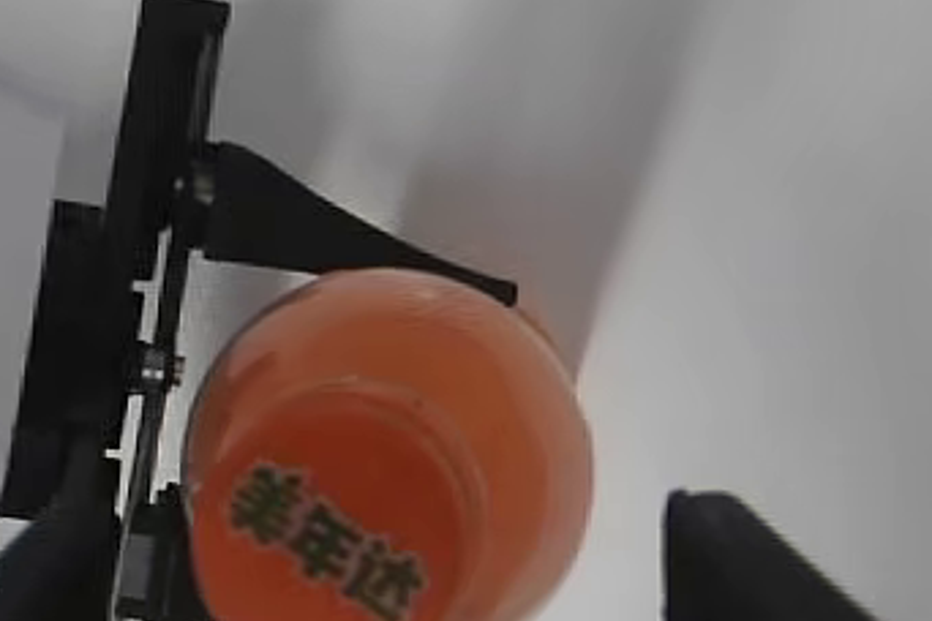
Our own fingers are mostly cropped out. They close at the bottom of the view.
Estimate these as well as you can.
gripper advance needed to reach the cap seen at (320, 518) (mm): 18
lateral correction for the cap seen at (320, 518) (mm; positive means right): -7
